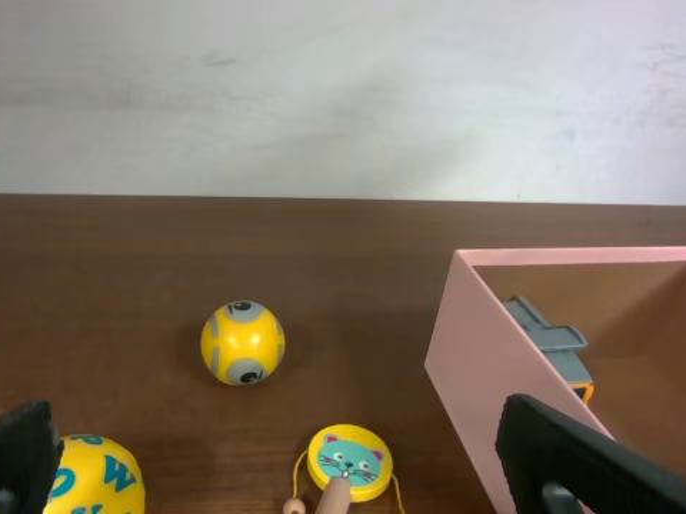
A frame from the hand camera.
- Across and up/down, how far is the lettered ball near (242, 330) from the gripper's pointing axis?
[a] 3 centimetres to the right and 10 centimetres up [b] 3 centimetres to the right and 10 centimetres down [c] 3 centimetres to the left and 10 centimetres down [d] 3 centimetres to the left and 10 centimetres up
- c
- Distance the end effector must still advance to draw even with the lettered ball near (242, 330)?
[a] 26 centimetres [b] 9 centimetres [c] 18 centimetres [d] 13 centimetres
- c
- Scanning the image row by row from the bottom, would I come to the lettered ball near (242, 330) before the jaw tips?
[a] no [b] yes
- a
